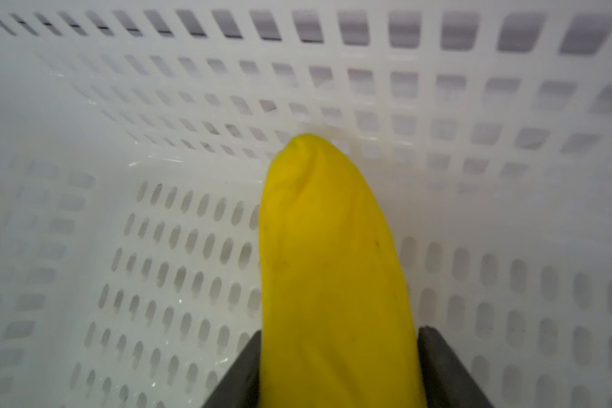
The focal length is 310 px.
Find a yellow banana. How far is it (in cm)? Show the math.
Position in the image: (327, 259)
Opposite edges: (262, 292), (407, 292)
Size in the image = 407 - 262 = 145 px
Real size ≈ 3.9 cm
Depth = focal length · real size / size in the image = 310 · 3.9 / 145 = 8.3 cm
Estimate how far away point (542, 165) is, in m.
0.083
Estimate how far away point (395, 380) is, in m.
0.071
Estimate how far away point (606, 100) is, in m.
0.061
